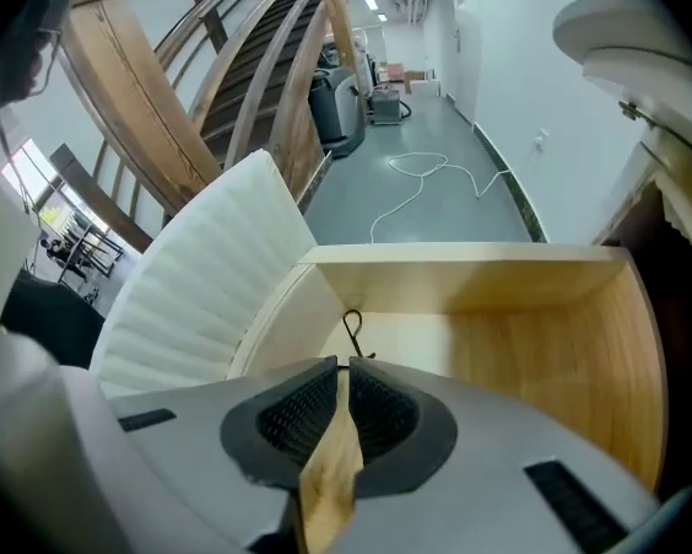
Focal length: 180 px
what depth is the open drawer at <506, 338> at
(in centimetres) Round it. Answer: Approximately 16 centimetres.
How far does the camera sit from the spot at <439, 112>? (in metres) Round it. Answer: Estimated at 1.77 metres.
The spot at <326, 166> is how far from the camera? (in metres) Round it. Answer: That's 1.34 metres.
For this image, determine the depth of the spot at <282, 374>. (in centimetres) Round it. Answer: Depth: 9 centimetres.
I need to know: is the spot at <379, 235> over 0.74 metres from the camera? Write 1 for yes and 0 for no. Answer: 1
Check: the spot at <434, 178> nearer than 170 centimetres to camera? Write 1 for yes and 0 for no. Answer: 1
